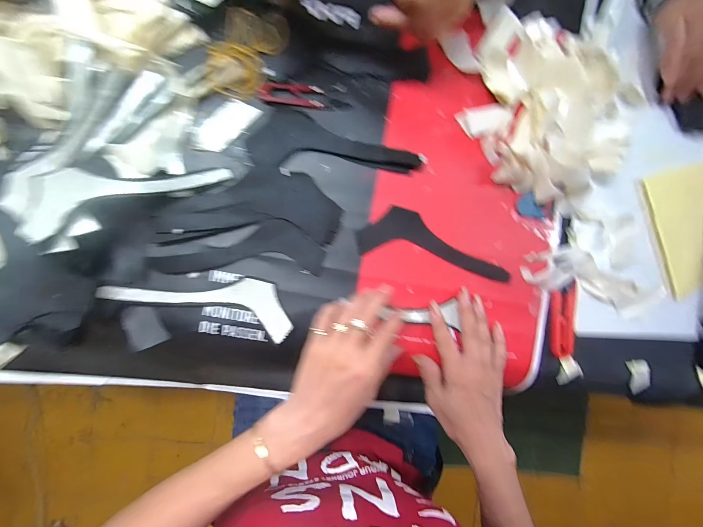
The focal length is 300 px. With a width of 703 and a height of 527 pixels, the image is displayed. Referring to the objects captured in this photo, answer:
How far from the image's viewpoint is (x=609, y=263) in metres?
0.374

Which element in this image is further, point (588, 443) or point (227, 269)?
point (588, 443)

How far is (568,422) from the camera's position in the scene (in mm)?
1102

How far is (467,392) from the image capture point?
1.013ft

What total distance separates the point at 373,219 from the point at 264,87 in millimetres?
188

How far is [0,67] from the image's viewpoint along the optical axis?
0.267 metres

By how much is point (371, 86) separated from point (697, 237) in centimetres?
46.2

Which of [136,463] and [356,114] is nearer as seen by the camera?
[356,114]

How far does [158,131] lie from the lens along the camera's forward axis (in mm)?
310

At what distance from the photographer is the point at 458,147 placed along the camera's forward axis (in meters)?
0.348

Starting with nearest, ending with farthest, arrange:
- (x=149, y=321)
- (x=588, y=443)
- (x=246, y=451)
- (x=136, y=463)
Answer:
1. (x=246, y=451)
2. (x=149, y=321)
3. (x=136, y=463)
4. (x=588, y=443)

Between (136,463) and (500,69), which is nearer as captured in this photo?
(500,69)

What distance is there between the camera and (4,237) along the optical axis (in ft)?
0.871

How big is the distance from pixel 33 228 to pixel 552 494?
69.03 inches

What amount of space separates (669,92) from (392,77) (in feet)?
1.129

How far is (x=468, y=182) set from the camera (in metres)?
0.355

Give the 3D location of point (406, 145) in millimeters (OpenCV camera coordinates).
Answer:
(64, -137, 343)

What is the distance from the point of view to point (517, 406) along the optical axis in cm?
120.8

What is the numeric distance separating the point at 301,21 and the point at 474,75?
21.0cm

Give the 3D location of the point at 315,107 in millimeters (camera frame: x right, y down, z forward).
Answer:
(-41, -175, 333)

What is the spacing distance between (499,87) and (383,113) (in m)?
0.145

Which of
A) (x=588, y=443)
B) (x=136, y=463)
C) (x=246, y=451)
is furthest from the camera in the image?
(x=588, y=443)

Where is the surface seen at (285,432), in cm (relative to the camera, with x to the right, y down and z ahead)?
(-5.8, 14.7, 25.8)
